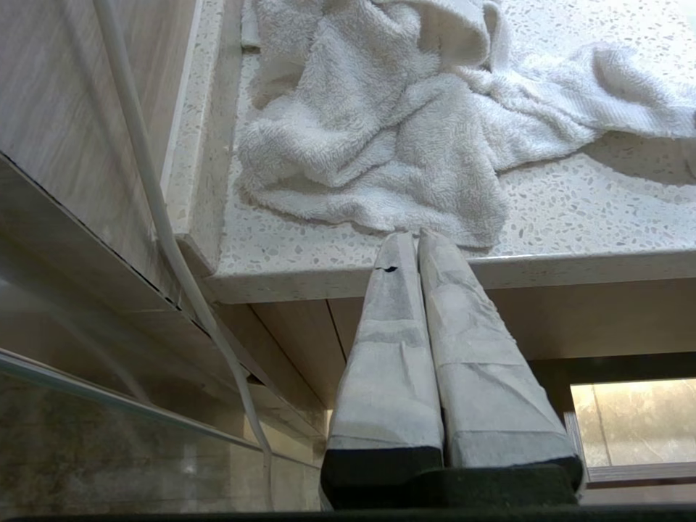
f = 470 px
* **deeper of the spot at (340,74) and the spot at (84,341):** the spot at (340,74)
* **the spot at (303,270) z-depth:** 9.9 inches
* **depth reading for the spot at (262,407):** 17.7 inches
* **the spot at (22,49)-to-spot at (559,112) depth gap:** 4.6 inches
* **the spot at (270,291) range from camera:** 10.5 inches
